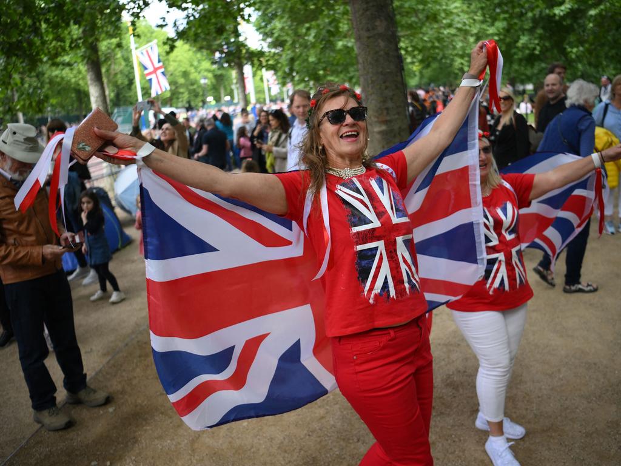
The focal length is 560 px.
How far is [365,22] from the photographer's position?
5.44 meters

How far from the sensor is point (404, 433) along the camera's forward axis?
2.38 m

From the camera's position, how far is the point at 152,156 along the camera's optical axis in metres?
2.27

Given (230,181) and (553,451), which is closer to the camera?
(230,181)

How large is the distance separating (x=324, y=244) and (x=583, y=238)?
14.2ft

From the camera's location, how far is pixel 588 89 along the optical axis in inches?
224

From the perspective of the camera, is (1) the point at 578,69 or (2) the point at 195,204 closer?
(2) the point at 195,204

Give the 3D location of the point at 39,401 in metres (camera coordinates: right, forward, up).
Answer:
(-2.09, 4.29, -1.30)

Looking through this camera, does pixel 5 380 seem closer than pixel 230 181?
No

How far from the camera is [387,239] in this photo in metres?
2.39

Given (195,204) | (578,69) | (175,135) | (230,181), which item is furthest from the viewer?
(578,69)

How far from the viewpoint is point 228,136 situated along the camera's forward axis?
678 inches

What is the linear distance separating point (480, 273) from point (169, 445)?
2.49 metres

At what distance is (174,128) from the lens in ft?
20.0

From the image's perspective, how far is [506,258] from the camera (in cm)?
323

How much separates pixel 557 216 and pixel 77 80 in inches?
1472

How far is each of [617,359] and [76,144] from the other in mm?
4318

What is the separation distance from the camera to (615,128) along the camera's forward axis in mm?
7043

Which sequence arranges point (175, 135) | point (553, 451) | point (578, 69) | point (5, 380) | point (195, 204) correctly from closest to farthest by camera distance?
point (195, 204)
point (553, 451)
point (5, 380)
point (175, 135)
point (578, 69)

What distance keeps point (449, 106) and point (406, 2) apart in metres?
16.4

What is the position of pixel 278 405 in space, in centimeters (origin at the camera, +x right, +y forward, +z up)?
(-17, 298, -92)

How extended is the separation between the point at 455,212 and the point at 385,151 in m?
0.54

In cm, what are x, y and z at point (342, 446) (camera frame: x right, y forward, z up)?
(22, 374, -143)
